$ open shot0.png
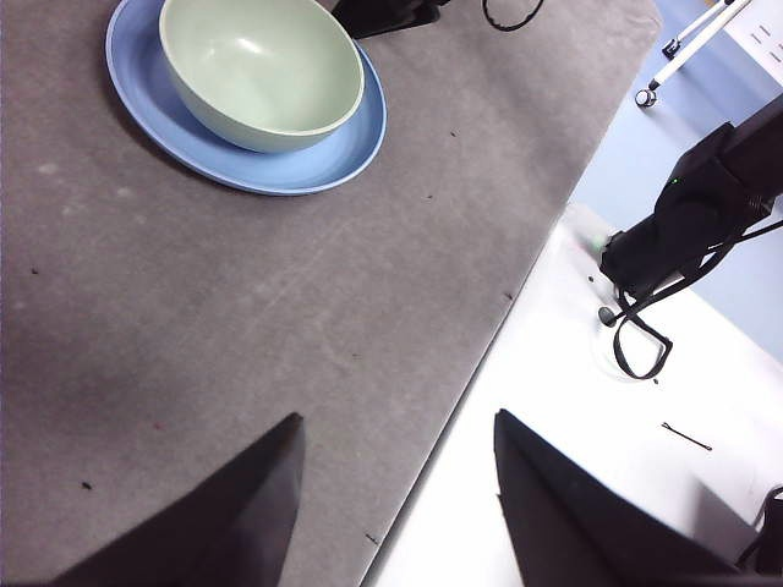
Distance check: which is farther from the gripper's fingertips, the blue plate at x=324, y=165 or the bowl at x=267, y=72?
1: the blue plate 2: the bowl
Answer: 2
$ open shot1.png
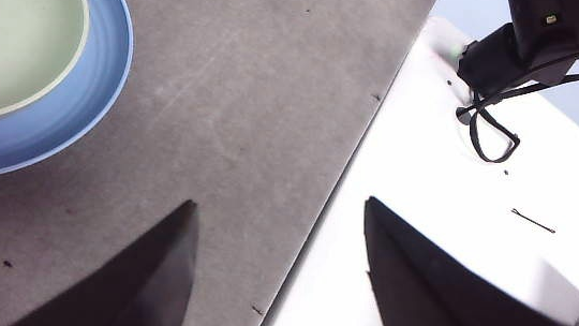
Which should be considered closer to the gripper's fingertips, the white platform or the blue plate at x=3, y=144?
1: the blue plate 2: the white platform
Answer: 1
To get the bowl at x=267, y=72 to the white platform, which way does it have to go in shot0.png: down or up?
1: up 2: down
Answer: 2
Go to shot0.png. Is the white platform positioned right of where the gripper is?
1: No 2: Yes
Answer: 2
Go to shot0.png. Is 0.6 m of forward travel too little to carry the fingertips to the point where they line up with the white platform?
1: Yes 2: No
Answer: 2
